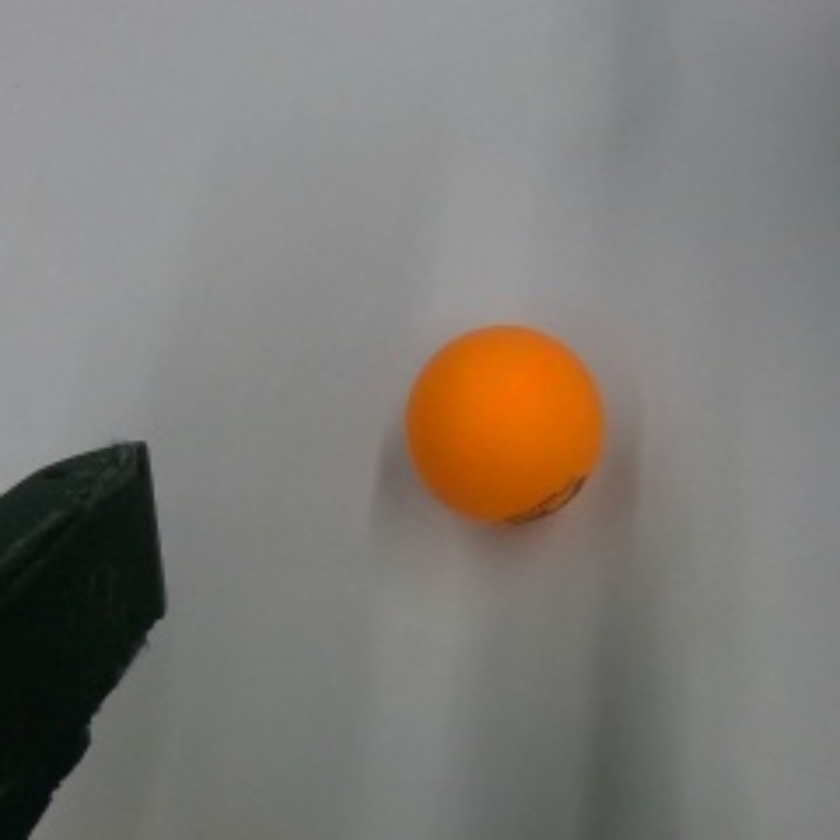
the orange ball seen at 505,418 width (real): 3.6 cm.
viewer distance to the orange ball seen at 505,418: 13.4 cm.
